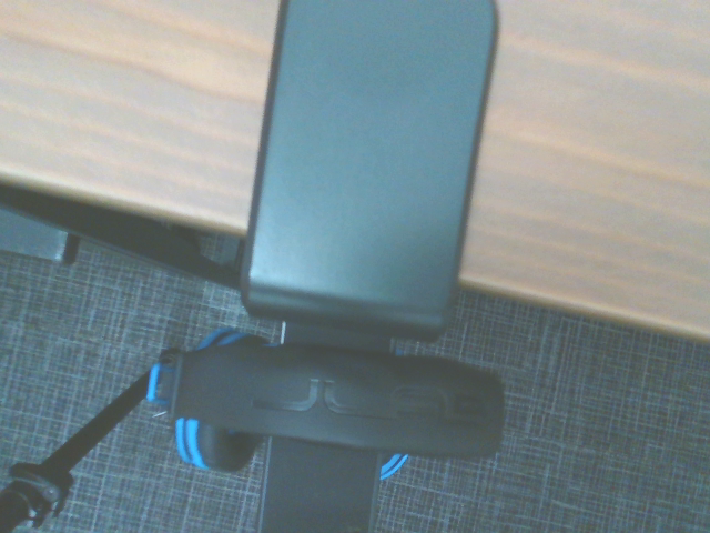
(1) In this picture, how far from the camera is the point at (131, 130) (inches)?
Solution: 5.2 in
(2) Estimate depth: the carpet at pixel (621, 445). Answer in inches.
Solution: 35.9 in
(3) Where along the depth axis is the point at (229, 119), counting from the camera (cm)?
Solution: 13.2 cm
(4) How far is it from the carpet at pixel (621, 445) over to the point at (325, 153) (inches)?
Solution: 35.6 in
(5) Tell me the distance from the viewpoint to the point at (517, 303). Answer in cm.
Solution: 91.9 cm
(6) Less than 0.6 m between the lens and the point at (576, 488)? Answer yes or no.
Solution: no
